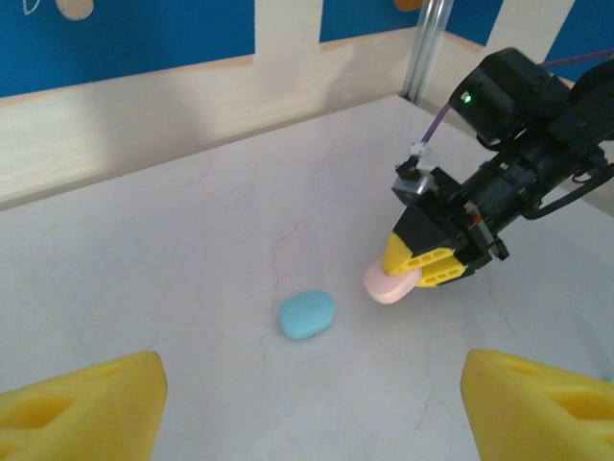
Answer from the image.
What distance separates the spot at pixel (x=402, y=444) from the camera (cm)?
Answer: That's 32 cm.
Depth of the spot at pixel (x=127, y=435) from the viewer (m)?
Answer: Estimated at 0.08 m.
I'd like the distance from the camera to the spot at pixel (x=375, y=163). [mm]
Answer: Roughly 619 mm.
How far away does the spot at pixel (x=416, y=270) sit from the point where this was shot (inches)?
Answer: 14 in or so.
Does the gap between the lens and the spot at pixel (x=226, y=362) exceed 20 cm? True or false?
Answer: true
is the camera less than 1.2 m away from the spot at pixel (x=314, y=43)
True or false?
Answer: true
